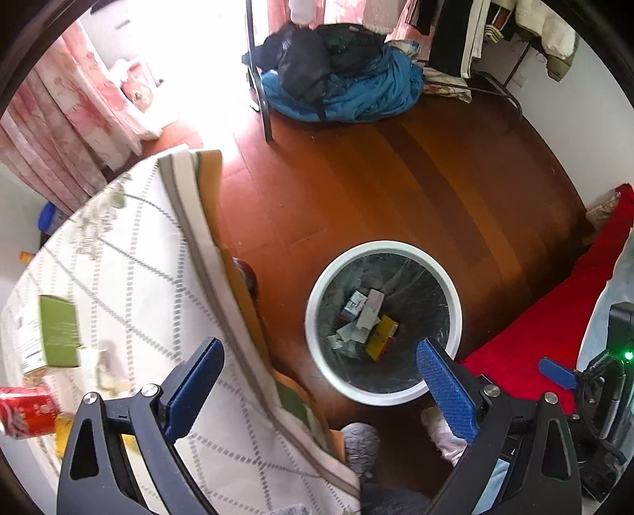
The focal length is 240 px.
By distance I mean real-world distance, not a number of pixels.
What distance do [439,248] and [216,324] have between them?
0.677 metres

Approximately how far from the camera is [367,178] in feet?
2.422

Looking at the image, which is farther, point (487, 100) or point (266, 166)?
point (487, 100)

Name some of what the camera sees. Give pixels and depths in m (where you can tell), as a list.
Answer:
- table [139, 258]: 0.183 m
- red can [26, 410]
- white round bin [383, 248]: 0.374 m
- yellow box [381, 337]: 0.539 m
- green box [60, 331]
- red blanket [555, 309]

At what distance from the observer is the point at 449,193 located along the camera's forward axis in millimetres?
744

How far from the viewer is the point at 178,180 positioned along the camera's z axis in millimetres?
241

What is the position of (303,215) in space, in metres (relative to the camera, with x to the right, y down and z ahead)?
(-0.049, -0.155, 0.695)

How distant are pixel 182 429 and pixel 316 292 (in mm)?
294

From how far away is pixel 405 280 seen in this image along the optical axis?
17.45 inches

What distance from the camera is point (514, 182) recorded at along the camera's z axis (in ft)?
2.602

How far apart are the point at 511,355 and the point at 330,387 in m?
0.447

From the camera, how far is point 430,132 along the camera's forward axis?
817mm

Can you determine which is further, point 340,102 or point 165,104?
point 165,104

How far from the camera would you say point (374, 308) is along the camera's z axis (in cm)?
53.2

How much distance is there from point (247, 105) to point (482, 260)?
108.0cm

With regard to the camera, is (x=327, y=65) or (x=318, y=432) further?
(x=327, y=65)

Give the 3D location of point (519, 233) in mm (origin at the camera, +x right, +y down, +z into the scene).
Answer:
(790, -141, 727)

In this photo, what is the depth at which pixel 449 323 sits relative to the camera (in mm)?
364
